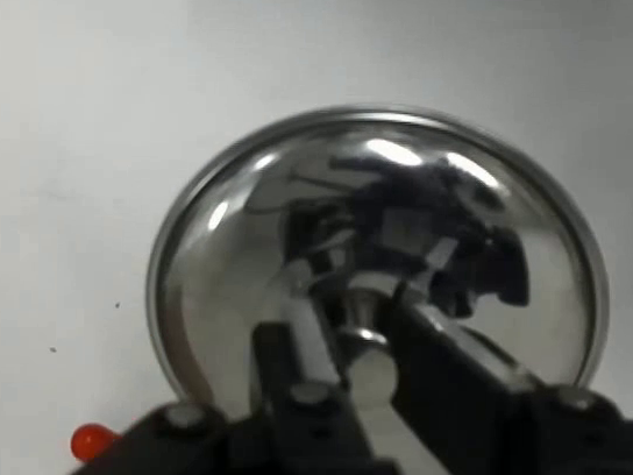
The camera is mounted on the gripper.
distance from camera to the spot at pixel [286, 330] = 15.9 cm.
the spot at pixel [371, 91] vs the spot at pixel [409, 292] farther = The spot at pixel [371, 91].
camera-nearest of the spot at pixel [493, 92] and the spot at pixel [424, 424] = The spot at pixel [424, 424].
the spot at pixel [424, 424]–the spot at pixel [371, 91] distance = 24.6 cm.
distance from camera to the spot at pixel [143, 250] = 41.1 cm.
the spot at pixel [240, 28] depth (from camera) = 38.6 cm.
